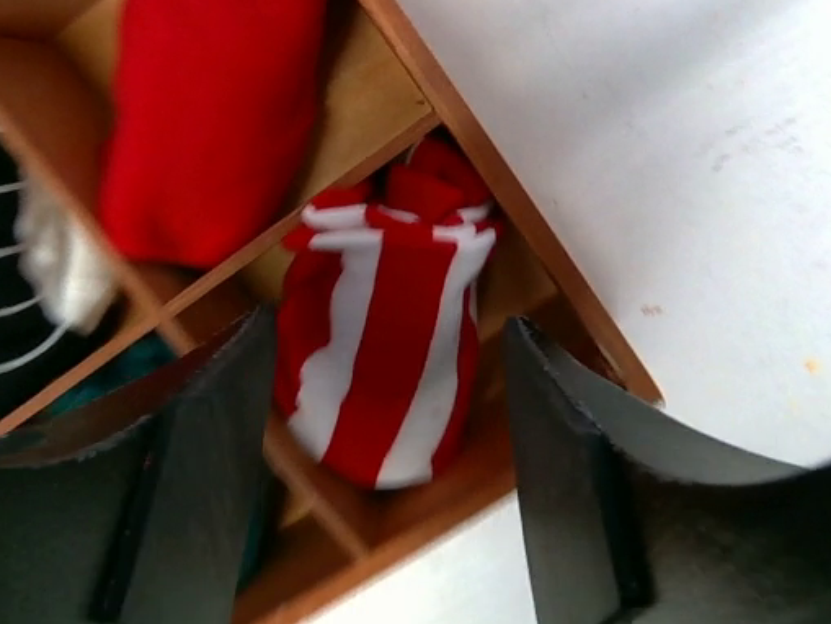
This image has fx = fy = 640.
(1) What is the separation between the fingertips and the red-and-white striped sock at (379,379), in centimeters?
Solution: 1.8cm.
